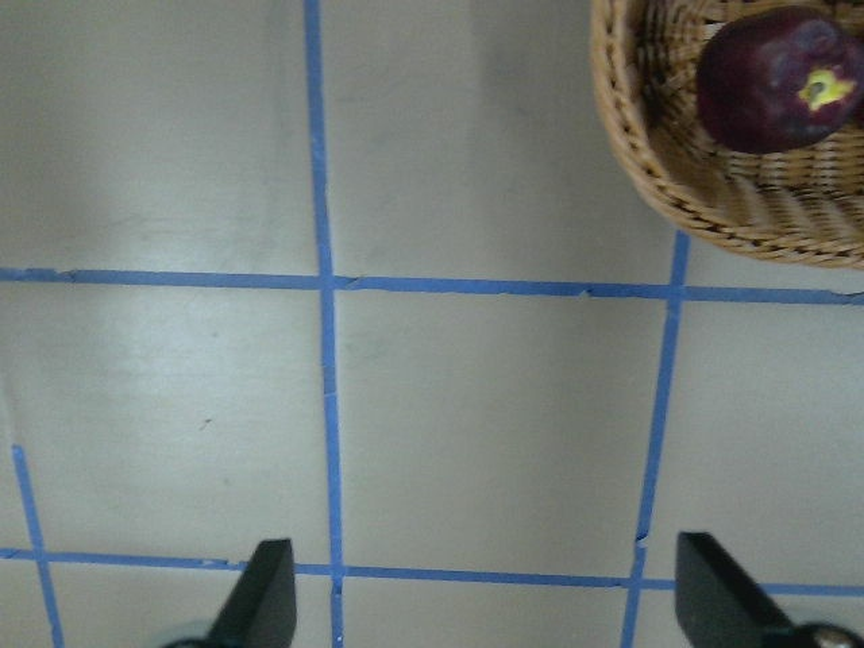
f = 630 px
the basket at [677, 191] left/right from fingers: Right by 11.4 centimetres.
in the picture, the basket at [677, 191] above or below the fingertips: Above.
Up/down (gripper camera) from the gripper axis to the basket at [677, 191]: Up.
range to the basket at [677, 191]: 32.9 centimetres.
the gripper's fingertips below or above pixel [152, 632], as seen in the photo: Above.
